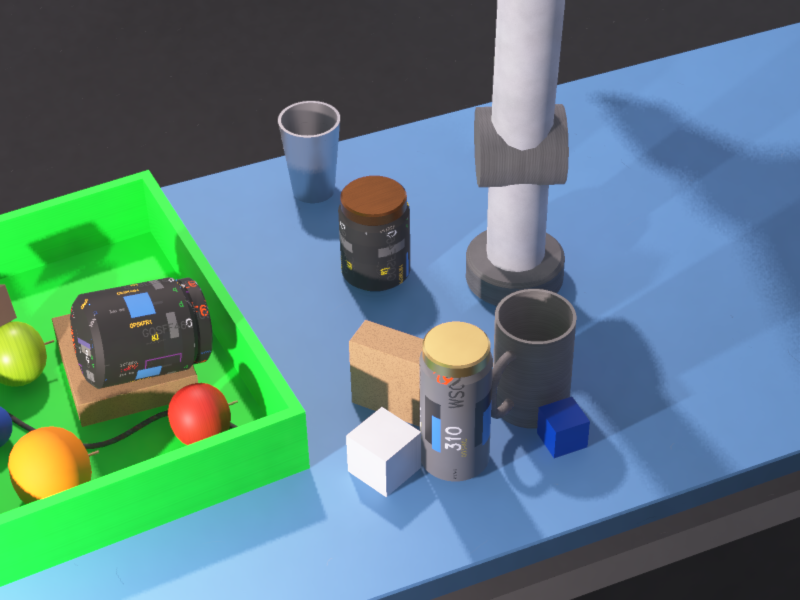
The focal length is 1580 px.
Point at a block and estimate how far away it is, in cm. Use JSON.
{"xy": [563, 427], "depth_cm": 144.2}
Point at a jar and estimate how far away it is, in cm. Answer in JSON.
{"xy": [140, 331], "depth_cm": 143.1}
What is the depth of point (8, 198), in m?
3.01
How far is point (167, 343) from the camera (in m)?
1.44
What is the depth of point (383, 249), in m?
1.59
